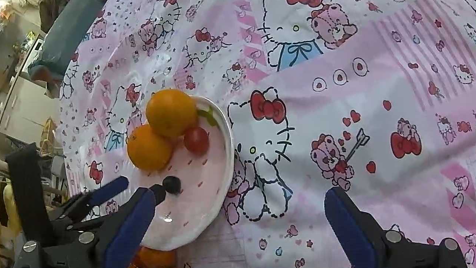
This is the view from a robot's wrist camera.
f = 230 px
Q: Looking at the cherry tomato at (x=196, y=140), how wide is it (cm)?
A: 3.2 cm
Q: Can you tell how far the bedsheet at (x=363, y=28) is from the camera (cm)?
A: 18.8 cm
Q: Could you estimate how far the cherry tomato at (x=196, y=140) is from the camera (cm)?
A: 26.2 cm
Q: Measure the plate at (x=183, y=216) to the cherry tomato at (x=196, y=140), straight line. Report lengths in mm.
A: 92 mm
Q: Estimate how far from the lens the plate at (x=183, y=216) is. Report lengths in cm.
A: 25.1 cm
